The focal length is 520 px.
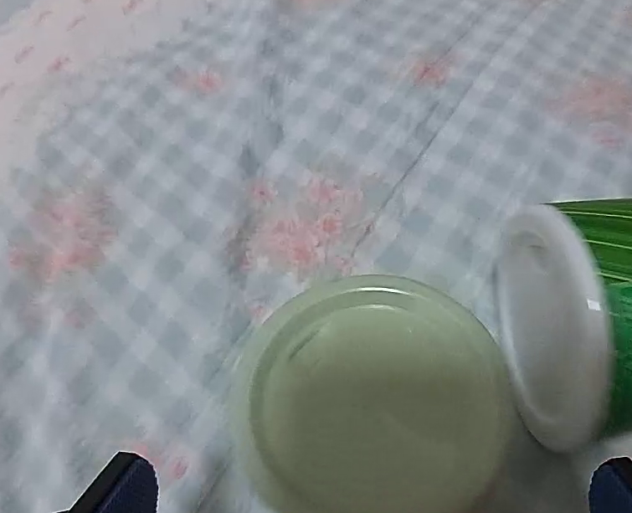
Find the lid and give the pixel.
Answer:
[376, 409]

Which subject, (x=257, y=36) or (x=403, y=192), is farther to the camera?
(x=257, y=36)

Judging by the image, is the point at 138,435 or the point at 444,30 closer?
the point at 138,435

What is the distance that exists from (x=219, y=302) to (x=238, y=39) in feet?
0.436

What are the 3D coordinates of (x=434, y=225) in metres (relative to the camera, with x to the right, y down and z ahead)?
(0.036, -0.010, 0.155)

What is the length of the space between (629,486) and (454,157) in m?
0.120

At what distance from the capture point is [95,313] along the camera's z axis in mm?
150

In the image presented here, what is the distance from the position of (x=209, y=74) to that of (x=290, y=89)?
38 mm

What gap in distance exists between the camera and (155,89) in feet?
0.676

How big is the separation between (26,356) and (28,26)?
0.241 metres

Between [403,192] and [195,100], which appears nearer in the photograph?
[403,192]

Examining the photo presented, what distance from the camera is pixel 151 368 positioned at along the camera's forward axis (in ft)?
0.458

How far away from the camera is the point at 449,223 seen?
0.155 m

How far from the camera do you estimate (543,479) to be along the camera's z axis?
0.389 ft

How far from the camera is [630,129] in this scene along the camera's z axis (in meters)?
0.175

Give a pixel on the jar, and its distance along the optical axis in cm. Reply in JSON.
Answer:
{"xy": [620, 317], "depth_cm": 9.2}

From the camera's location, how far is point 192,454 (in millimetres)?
128

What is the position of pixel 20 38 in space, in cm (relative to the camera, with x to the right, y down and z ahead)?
(-18.5, -14.0, 26.4)

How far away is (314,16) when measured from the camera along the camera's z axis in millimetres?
226
